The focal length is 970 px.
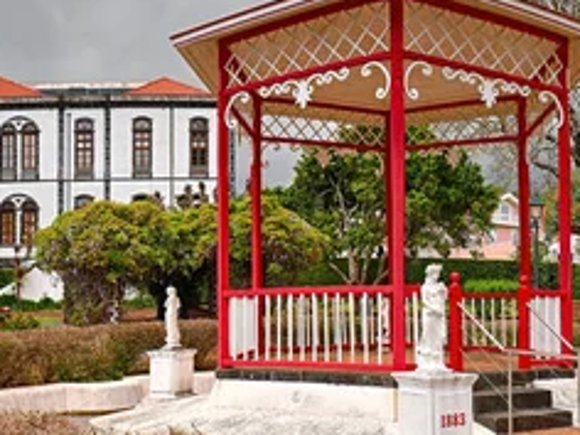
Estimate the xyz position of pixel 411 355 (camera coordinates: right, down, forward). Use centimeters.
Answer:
(139, 157, 1105)

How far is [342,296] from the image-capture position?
431 inches

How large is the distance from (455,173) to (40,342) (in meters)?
19.7

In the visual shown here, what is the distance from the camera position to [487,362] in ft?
35.0

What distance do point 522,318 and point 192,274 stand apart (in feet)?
53.1

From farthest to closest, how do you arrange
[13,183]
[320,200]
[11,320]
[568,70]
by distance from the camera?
[13,183], [320,200], [11,320], [568,70]

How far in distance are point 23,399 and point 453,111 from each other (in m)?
6.99

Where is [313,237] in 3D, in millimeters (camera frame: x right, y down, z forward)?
(609, 496, 24719)

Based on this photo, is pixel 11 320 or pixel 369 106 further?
pixel 11 320

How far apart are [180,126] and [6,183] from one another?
10217mm

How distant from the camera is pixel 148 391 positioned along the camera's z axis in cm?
1406

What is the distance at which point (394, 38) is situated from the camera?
930cm

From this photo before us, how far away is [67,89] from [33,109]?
4.73 m

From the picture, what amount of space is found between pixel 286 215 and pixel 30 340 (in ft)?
37.7

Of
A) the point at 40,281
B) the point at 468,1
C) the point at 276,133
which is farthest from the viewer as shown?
the point at 40,281

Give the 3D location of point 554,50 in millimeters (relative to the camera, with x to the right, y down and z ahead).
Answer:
(3030, -1919, 10934)

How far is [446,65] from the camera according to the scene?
9.59 metres

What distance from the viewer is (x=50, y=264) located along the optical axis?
81.6 feet

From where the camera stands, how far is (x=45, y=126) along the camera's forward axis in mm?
55289

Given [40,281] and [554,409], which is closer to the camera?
[554,409]

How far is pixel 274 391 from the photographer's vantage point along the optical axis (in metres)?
10.5

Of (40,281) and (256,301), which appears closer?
(256,301)

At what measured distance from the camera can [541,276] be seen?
37.5 meters
